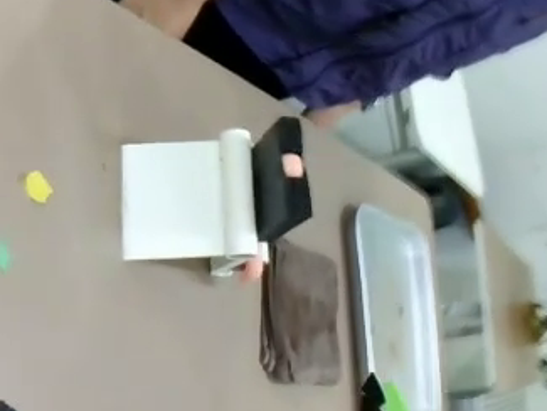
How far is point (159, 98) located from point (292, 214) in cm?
21.0

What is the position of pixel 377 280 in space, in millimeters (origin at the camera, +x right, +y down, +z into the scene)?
(167, 116, 948)

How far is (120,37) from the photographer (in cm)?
54.6

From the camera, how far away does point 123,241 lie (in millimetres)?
497

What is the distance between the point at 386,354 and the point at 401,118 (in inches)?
35.79

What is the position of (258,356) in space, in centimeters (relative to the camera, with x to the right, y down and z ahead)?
(-1.4, 16.0, 63.2)

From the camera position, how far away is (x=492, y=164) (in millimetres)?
4152

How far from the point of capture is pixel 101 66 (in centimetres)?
51.8

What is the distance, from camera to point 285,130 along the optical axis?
0.458m

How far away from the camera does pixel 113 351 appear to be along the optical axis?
0.463 m

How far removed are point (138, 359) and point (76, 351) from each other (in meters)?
0.068

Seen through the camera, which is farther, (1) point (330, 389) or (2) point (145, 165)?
(1) point (330, 389)

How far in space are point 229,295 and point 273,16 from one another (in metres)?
0.349

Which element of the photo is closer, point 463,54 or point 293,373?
point 293,373

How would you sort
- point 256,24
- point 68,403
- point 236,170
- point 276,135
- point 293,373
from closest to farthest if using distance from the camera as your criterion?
point 68,403 < point 276,135 < point 236,170 < point 293,373 < point 256,24

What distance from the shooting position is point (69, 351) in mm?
427

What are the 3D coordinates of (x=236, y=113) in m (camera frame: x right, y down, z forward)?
(-0.041, -0.105, 0.689)

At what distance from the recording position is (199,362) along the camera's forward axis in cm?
55.0

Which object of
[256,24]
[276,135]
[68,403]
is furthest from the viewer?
[256,24]

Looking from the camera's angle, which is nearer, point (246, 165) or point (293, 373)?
point (246, 165)

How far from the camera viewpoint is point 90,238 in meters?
0.467

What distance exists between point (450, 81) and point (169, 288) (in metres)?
1.469

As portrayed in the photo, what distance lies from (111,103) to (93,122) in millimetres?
31
